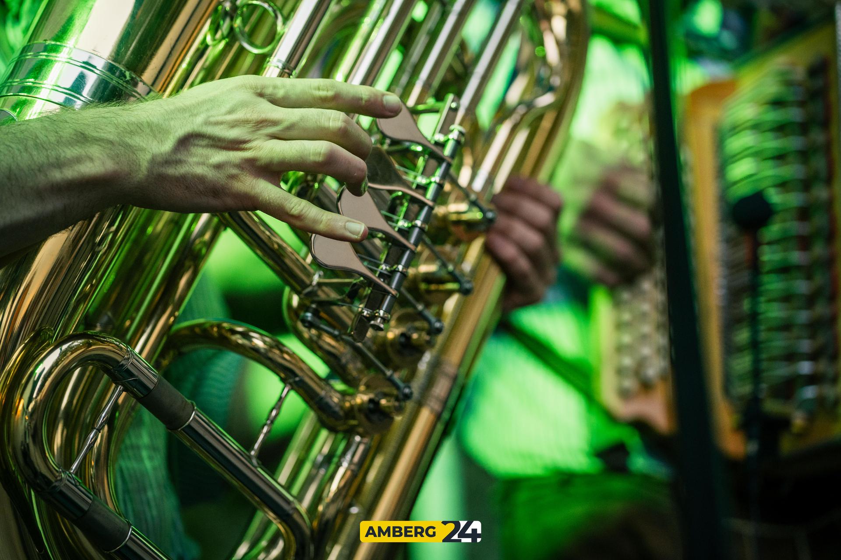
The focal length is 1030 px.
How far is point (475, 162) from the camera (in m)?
1.362
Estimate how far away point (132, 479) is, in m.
1.169
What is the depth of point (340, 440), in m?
1.186
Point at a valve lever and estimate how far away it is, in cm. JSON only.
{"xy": [344, 260], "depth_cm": 94.7}
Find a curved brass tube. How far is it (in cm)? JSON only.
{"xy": [267, 358], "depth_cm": 107.7}
